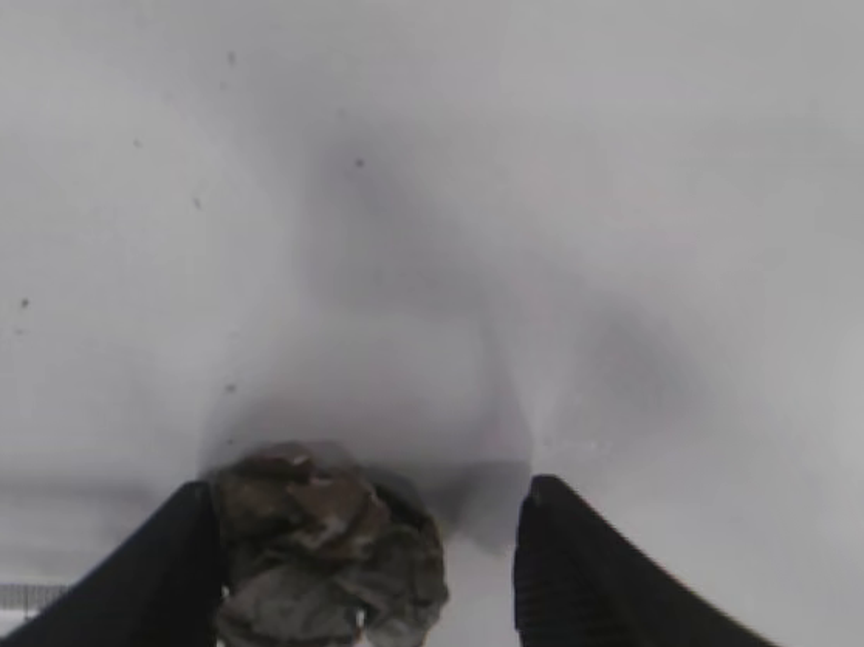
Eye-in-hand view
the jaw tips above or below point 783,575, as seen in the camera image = above
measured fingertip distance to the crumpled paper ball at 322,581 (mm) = 17
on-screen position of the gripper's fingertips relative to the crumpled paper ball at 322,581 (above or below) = above
